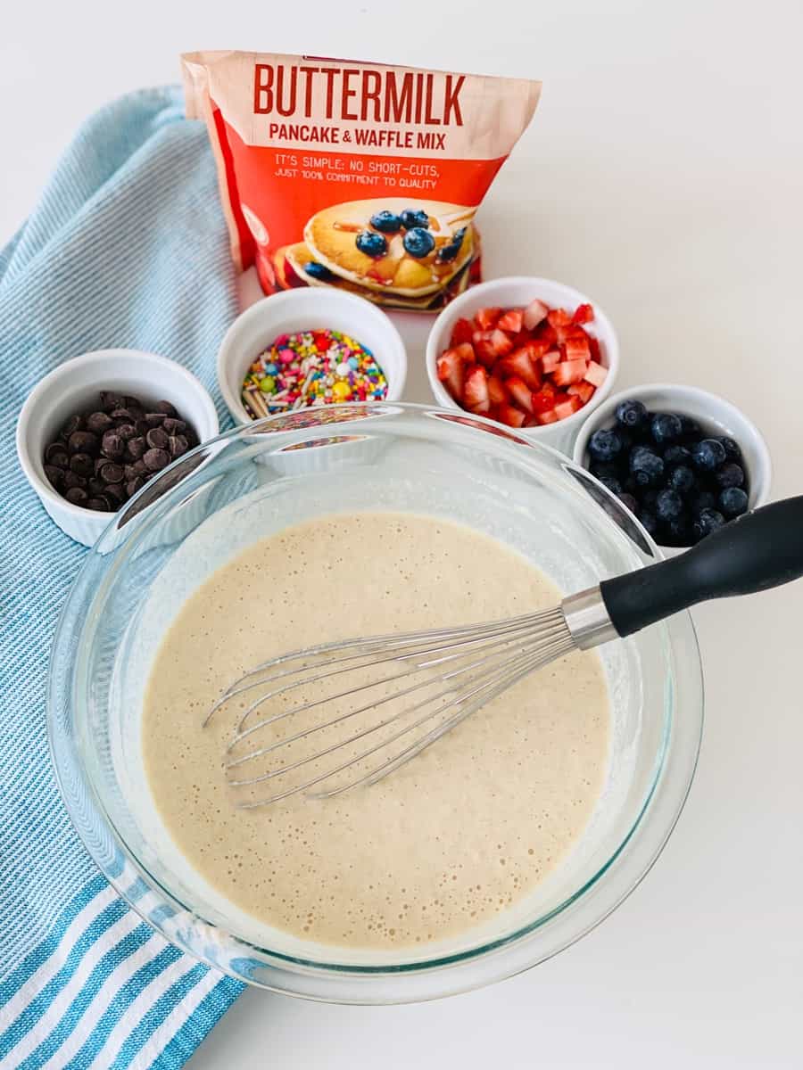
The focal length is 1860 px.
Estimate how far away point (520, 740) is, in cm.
79.4
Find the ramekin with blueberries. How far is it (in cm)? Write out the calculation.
Pixel: (670, 471)
Edge pixels: (598, 428), (740, 514)
Span in pixels = √((740 − 598)² + (514 − 428)²) = 166 px
Actual span ≈ 7.6 cm
Distance from the camera = focal length × actual span ÷ span in pixels = 1860 × 7.6 ÷ 166 = 85.2 cm
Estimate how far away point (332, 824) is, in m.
0.776
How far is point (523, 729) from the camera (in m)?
0.796
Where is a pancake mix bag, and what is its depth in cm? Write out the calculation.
Pixel: (355, 170)
Edge pixels: (188, 116), (481, 196)
Span in pixels = √((481 − 188)² + (196 − 116)²) = 304 px
Actual span ≈ 14.1 cm
Distance from the camera = focal length × actual span ÷ span in pixels = 1860 × 14.1 ÷ 304 = 86.3 cm
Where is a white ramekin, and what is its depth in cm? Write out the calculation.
Pixel: (84, 396)
Edge pixels: (26, 475), (173, 362)
Span in pixels = √((173 − 26)² + (475 − 362)²) = 185 px
Actual span ≈ 8.6 cm
Distance from the camera = focal length × actual span ÷ span in pixels = 1860 × 8.6 ÷ 185 = 86.5 cm
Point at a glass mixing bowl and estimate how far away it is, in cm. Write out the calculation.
Pixel: (294, 493)
Edge pixels: (59, 637), (701, 723)
Span in pixels = √((701 − 59)² + (723 − 637)²) = 648 px
Actual span ≈ 28.0 cm
Distance from the camera = focal length × actual span ÷ span in pixels = 1860 × 28.0 ÷ 648 = 80.4 cm
